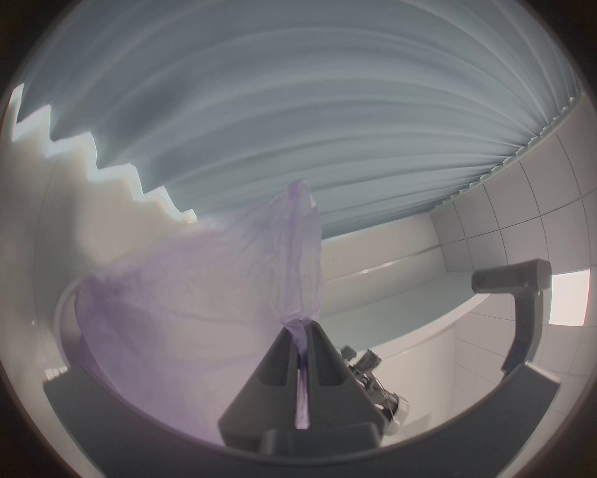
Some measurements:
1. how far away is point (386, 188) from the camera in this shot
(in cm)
99.8 centimetres
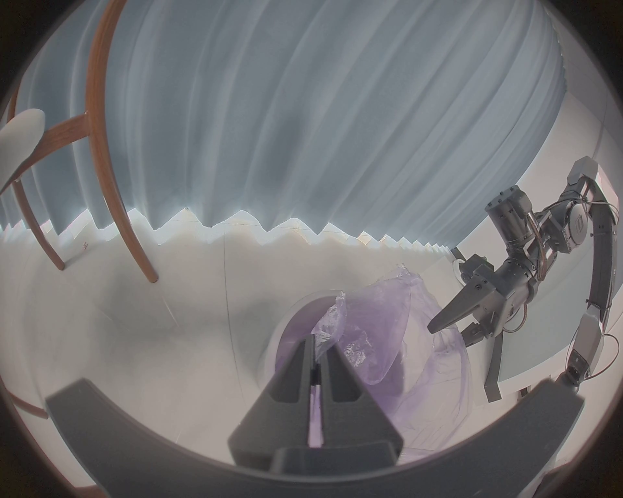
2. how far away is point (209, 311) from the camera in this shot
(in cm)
35.9 centimetres
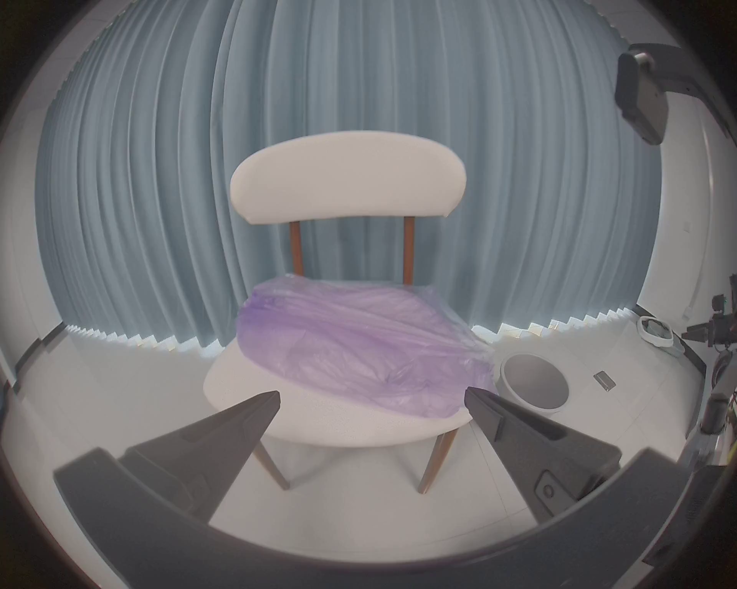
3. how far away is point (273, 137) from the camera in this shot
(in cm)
50.0 centimetres
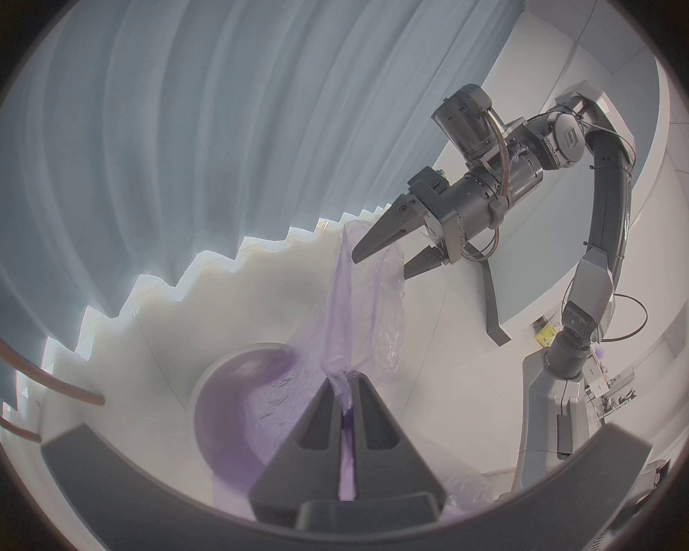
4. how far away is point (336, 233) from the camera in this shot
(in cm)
99.9 centimetres
